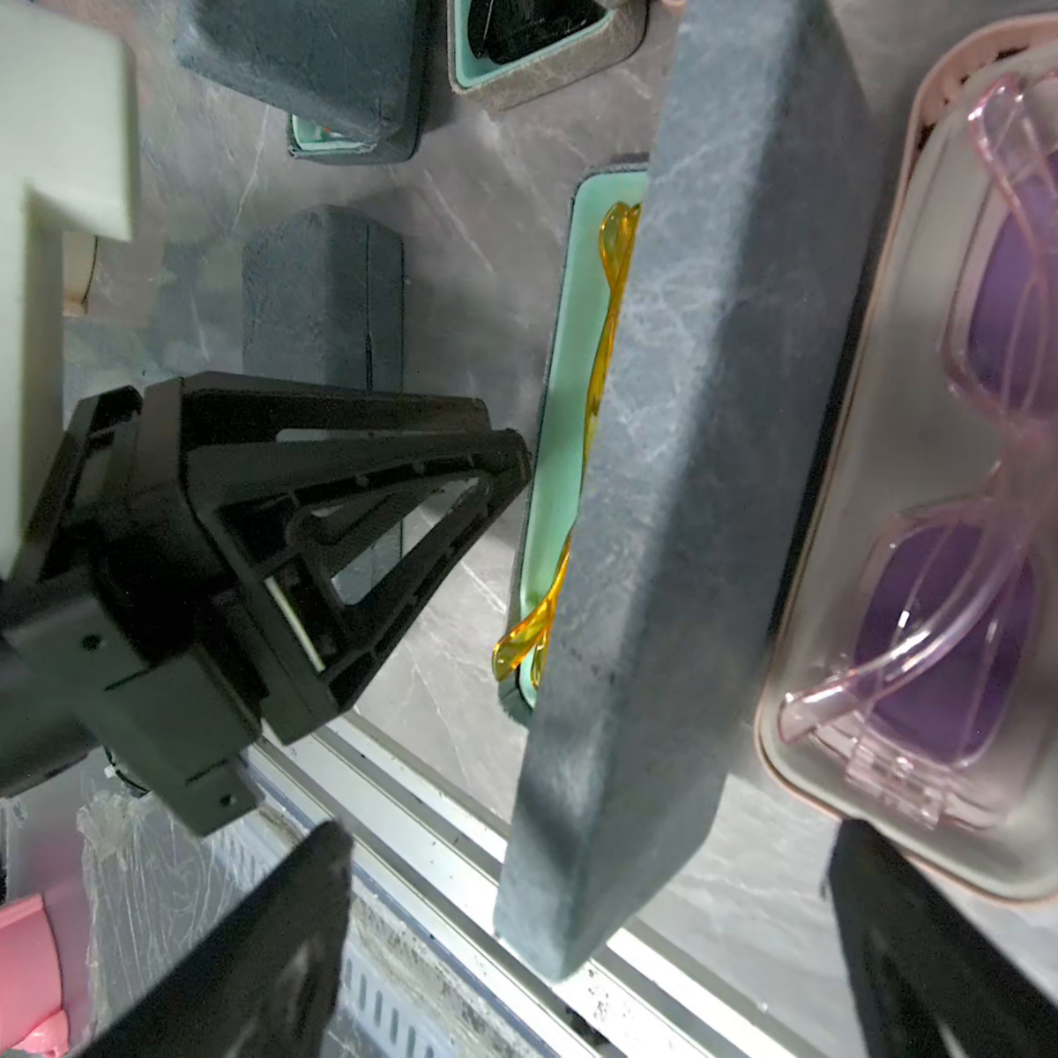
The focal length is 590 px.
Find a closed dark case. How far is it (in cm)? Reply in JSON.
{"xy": [327, 303], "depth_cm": 21.2}
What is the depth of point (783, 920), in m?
0.168
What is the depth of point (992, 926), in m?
0.139
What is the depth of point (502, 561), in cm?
21.8
